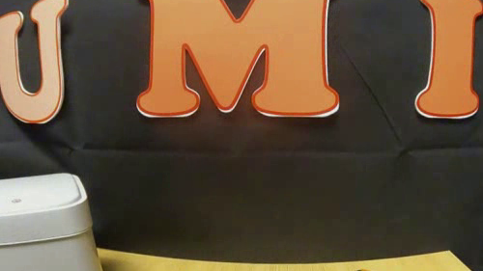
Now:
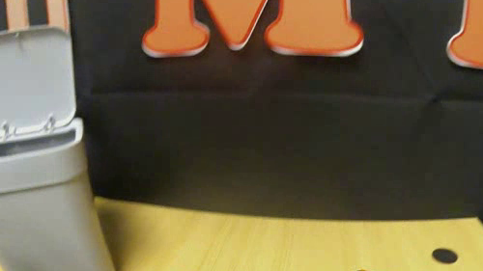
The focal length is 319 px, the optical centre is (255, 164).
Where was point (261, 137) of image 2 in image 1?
[247, 191]
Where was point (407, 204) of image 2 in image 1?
[383, 244]
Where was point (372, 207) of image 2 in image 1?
[351, 249]
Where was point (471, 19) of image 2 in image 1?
[436, 74]
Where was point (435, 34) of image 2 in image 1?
[403, 91]
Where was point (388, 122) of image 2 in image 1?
[363, 173]
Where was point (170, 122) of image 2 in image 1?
[162, 178]
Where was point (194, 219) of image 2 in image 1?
[186, 266]
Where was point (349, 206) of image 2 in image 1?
[329, 249]
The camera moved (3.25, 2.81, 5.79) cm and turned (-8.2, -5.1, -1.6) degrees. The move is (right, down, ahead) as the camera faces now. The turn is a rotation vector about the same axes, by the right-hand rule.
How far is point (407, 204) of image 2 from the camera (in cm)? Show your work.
In image 1: (383, 244)
Lens distortion: too large to triangulate
Estimated depth ~ 64.8 cm
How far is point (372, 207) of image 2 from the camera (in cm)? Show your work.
In image 1: (351, 249)
Lens distortion: too large to triangulate
Estimated depth ~ 66.2 cm
